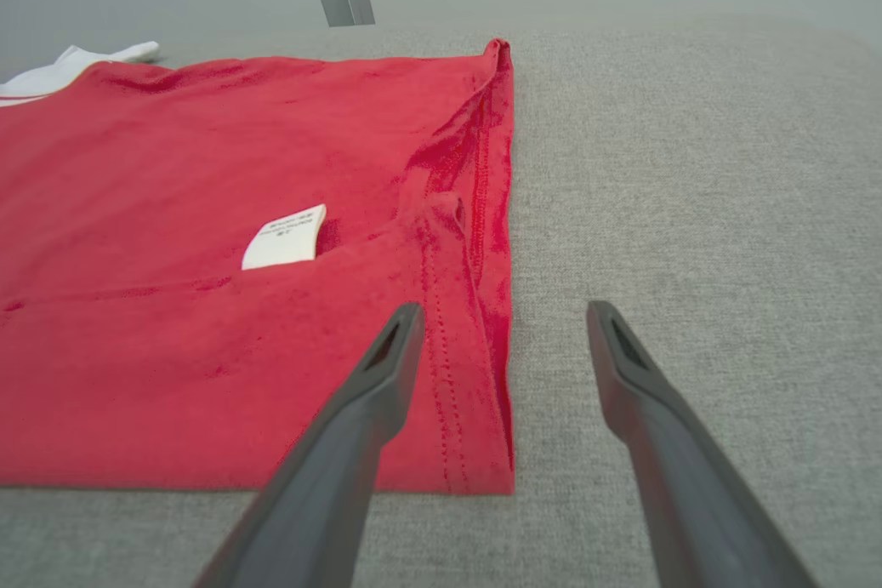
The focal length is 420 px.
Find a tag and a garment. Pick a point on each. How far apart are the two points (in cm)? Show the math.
Tag: at (282, 244), depth ~ 15.5 cm
Garment: at (146, 363), depth ~ 13.5 cm
Gap in the image plane ~ 5.5 cm
Depth gap = 15.5 - 13.5 = 2.0 cm
Straight-line distance = sqrt(gap in the image plane**2 + depth gap**2) = sqrt(5.5**2 + 2.0**2) = 5.9 cm
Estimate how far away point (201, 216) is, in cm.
18.3
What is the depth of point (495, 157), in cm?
19.6
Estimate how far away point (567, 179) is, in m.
0.19
